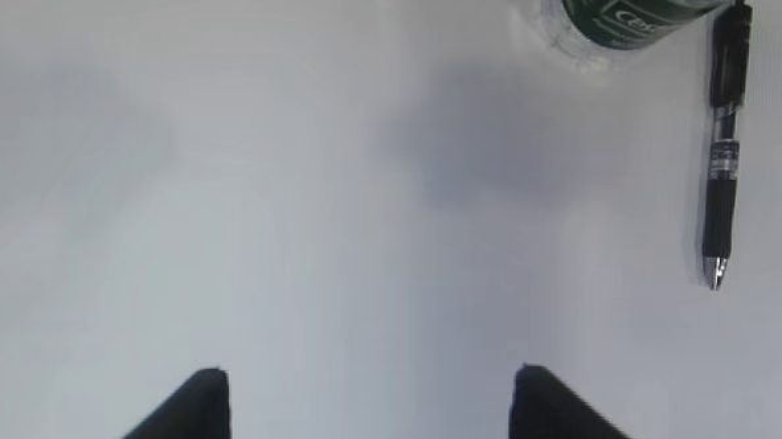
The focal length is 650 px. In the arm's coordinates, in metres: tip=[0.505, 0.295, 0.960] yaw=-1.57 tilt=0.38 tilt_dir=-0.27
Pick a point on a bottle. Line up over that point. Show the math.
Bottle: pixel (637, 1)
Spot straight below the gripper: (321, 310)
Gap right in the picture ≈ 0.115 m
Gap up in the picture ≈ 0.125 m
Picture right, in the arm's axes = (cos(yaw), sin(yaw)) = (cos(-1.57), sin(-1.57)) = (0.001, -1.000)
Picture up, in the arm's axes = (-sin(yaw), cos(yaw)) = (1.000, 0.001)
Move = gap right * picture right + gap up * picture up = 0.115 * (0.001, -1.000) + 0.125 * (1.000, 0.001) = (0.125, -0.115) m
Goal = tip + move = (0.505, 0.295) + (0.125, -0.115) = (0.630, 0.180) m
Length of the move = sqrt(0.125^2 + (-0.115)^2) = 0.170 m
Lined up before the move (within 0.02 m)? 0.170 >= 0.02, so no
